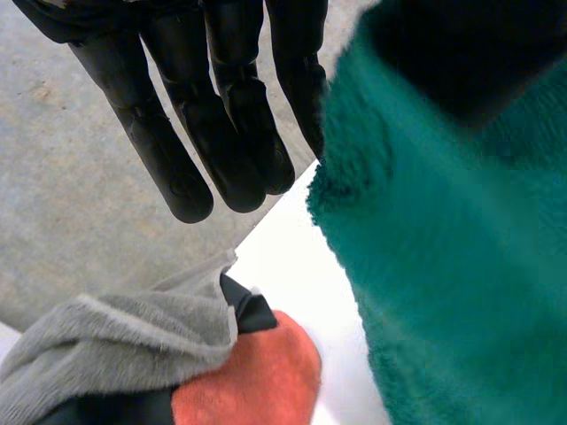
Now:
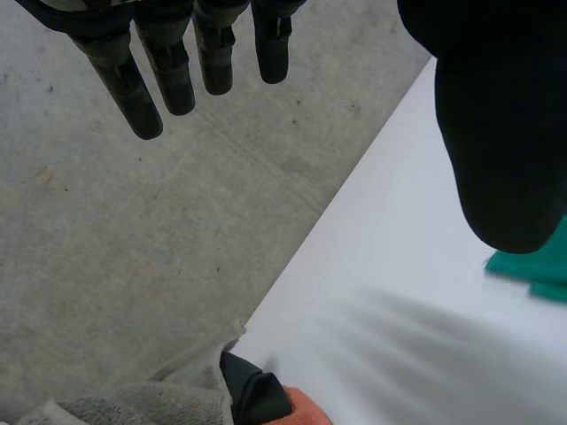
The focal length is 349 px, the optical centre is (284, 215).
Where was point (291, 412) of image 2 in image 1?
[275, 325]
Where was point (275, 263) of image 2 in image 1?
[261, 205]
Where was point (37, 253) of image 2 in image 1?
[32, 168]
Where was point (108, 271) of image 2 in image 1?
[102, 194]
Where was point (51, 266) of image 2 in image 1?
[46, 183]
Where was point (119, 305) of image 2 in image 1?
[110, 227]
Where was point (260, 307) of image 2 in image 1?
[242, 244]
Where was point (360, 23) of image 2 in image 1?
out of view
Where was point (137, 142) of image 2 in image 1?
hidden
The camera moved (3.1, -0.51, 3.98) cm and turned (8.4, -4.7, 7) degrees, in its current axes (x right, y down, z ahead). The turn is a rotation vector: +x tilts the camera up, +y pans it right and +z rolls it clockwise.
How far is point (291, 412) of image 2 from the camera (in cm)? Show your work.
Match in image 1: (275, 325)
Lens distortion: small
Corrected for the turn = (275, 325) rotated by (-8.4, 4.7, -7) degrees = (322, 383)
Parallax in x = 322 - 291 = 31 px
Pixels from centre = 322 - 284 = 38 px
Depth = (focal length * move right - pixels from centre * move ahead) / parallax = (349 * 3.1 - 38 * 3.98) / 31 = (1081.9 - 151.24) / 31 = 930.66 / 31 = 30.0 cm
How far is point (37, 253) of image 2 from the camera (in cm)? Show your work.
Match in image 1: (32, 168)
Lens distortion: small
Corrected for the turn = (32, 168) rotated by (-8.4, 4.7, -7) degrees = (73, 248)
Parallax in x = 73 - 37 = 36 px
Pixels from centre = 73 - 284 = -211 px
Depth = (focal length * move right - pixels from centre * move ahead) / parallax = (349 * 3.1 - (-211) * 3.98) / 36 = (1081.9 - (-839.78)) / 36 = 1921.68 / 36 = 53.4 cm
